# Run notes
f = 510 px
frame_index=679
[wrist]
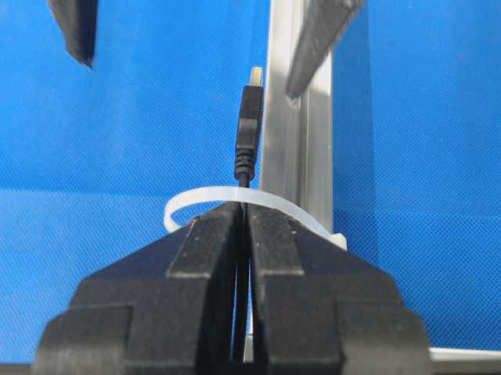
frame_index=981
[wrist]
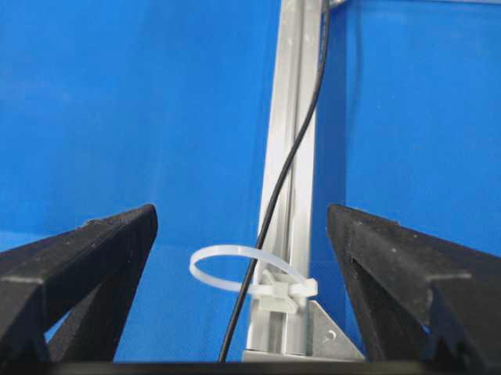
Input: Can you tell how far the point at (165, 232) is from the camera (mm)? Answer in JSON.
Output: {"result_mm": 316}
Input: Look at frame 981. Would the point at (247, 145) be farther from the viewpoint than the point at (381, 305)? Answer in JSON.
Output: {"result": true}
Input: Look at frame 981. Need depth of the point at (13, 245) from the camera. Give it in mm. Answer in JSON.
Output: {"result_mm": 312}
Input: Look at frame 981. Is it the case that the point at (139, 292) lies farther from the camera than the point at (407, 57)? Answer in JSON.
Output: {"result": false}
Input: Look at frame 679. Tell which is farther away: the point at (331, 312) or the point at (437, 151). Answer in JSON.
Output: {"result": "point at (437, 151)"}
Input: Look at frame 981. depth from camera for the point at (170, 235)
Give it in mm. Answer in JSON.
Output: {"result_mm": 314}
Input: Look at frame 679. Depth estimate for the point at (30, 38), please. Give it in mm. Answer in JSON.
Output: {"result_mm": 279}
